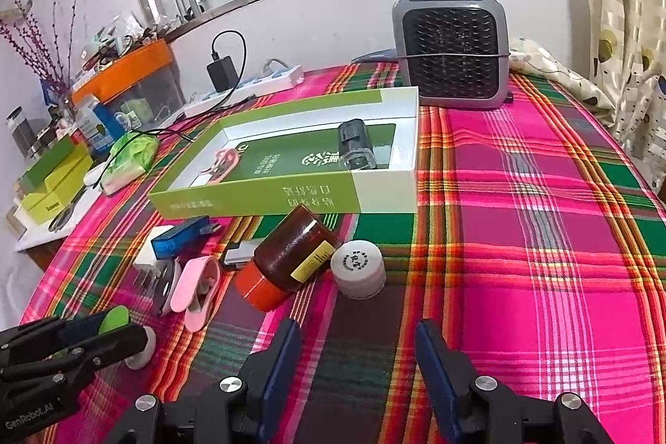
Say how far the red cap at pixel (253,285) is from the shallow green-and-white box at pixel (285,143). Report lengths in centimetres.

19.7

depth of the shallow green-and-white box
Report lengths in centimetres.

29.1

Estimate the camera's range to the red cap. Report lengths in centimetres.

14.4

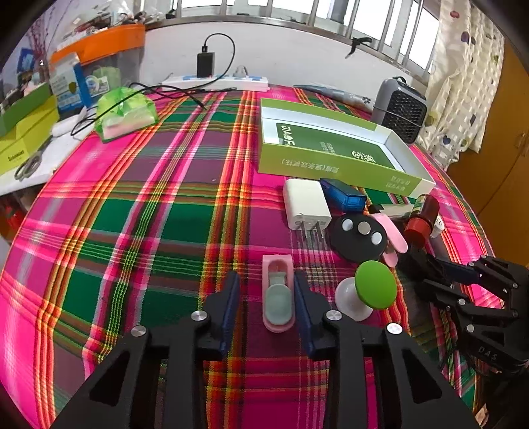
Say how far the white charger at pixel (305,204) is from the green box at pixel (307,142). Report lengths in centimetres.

13.9

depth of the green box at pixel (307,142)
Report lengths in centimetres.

25.1

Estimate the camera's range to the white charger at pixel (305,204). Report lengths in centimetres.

15.2

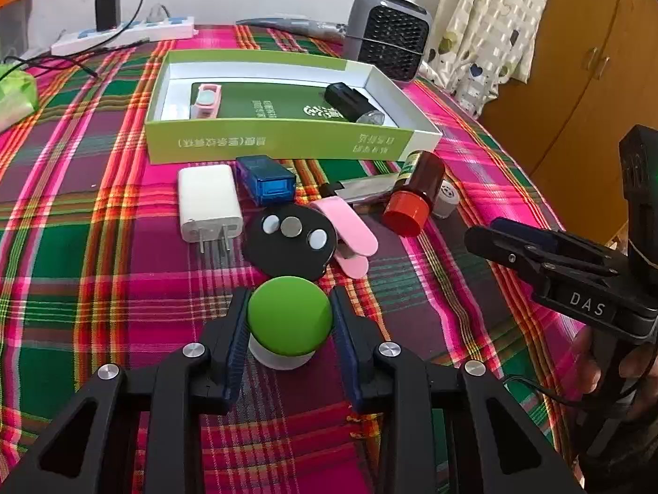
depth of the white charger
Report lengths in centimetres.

14.6

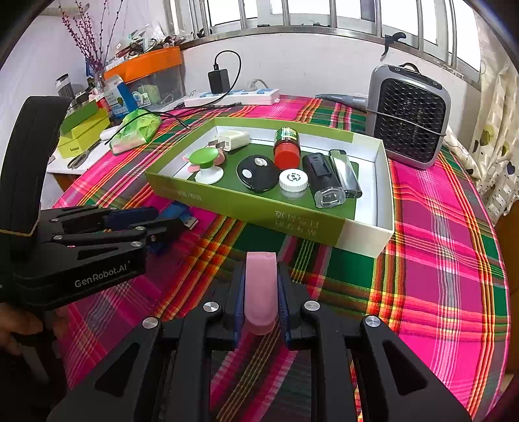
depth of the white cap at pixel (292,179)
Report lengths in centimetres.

17.7

